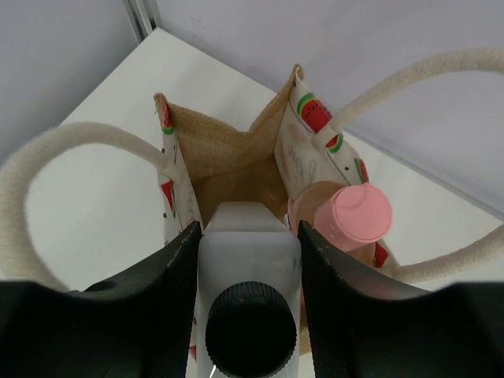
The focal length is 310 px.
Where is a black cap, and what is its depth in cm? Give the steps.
Pixel: (250, 335)
Endpoints: (206, 329), (295, 329)
Apparent size = 295 − 206 = 89 px
Actual size ≈ 2.6 cm
Distance from the camera = focal length × actual size ÷ apparent size = 310 × 2.6 ÷ 89 = 9.1 cm
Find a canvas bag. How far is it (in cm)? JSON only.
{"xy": [209, 164], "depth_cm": 29.2}
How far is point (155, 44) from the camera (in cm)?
42.3
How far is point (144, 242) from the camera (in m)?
0.339
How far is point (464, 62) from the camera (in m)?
0.135
